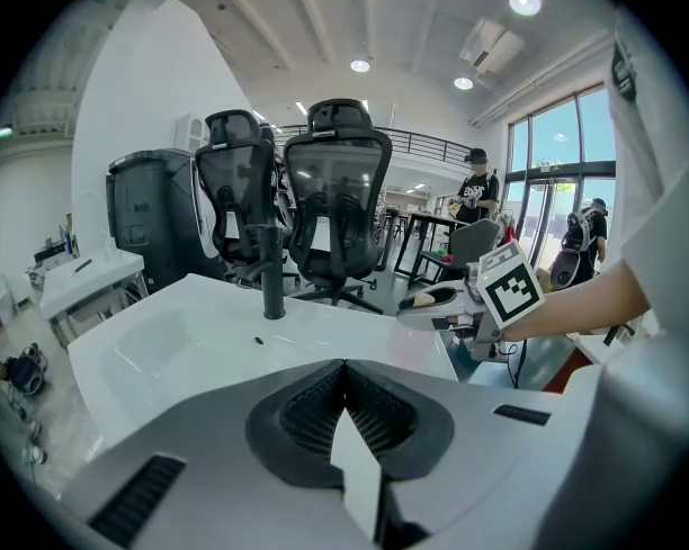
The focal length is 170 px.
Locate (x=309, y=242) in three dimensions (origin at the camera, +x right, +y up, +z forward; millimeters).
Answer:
(-172, 158, 805)

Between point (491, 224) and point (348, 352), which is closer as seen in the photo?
point (348, 352)

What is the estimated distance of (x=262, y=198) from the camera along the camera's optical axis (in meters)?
0.81

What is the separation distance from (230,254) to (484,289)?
1148 millimetres

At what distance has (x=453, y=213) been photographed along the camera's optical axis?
1673mm

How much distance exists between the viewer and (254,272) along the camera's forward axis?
232mm

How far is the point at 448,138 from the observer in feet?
12.47

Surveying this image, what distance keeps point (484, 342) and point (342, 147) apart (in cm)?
76.8

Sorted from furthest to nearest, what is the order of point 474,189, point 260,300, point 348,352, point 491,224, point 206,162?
point 474,189
point 491,224
point 206,162
point 260,300
point 348,352

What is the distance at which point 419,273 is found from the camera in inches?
76.47

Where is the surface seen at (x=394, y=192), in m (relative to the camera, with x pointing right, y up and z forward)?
(1.634, 2.702, 5.128)

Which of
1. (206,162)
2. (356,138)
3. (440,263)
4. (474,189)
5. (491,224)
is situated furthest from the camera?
(474,189)

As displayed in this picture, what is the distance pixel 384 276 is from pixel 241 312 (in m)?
1.77

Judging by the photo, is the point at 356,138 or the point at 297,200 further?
the point at 297,200

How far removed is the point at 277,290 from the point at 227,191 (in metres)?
0.86

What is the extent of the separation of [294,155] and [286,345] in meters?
0.80

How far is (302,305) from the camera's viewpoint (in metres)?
0.37

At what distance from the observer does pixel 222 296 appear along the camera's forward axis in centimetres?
36.2

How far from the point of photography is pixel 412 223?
1.72 meters

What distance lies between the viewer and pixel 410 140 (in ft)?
13.25

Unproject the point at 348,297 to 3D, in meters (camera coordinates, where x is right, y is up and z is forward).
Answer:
(0.026, -0.150, 1.122)

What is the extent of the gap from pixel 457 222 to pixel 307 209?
139.5cm

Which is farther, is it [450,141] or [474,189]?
[450,141]
